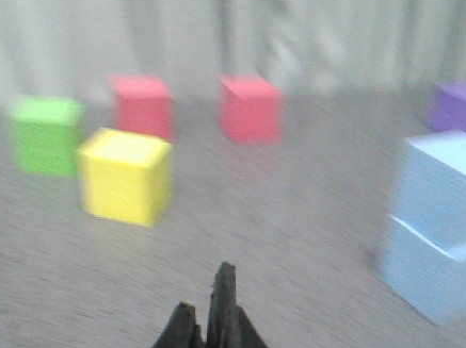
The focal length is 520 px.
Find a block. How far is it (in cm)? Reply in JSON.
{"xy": [124, 165], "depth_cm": 45.7}
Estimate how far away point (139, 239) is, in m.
0.468
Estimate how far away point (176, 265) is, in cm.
43.8
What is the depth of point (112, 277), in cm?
42.0
